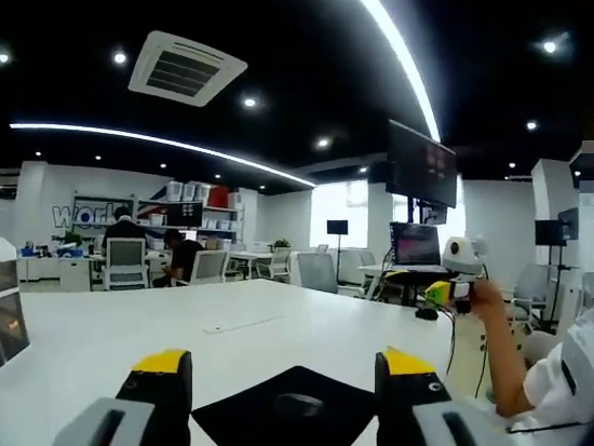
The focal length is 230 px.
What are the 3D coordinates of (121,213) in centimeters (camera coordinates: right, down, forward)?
(-203.8, -17.1, 208.4)

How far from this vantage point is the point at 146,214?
438.8 cm

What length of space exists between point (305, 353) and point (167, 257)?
8.463 feet

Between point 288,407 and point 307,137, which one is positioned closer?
point 288,407

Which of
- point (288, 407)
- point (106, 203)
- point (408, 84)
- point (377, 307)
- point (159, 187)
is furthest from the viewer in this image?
point (159, 187)

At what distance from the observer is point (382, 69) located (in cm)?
195.4

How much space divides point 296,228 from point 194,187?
2.97 metres

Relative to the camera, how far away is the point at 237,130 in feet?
11.79

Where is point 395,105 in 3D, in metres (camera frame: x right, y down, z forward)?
(1.346, -1.621, 2.585)

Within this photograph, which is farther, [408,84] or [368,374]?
[408,84]

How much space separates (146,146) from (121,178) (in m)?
1.11

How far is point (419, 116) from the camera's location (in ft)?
8.83

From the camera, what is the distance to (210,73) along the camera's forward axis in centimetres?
161.8

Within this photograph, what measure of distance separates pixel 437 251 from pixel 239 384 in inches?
46.78

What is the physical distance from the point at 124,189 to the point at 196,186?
70.84 inches

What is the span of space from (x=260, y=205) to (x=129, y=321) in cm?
660.5

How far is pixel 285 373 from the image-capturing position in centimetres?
38.1

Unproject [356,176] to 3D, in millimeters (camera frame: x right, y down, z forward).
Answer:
(1546, -1213, 5665)

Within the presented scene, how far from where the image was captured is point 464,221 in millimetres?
3623

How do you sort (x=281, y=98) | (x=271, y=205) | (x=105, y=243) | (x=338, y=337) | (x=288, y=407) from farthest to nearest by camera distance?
(x=271, y=205) > (x=281, y=98) > (x=105, y=243) > (x=338, y=337) > (x=288, y=407)

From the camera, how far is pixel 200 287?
3.551 feet

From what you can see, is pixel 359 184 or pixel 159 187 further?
pixel 359 184

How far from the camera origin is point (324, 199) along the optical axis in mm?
6287
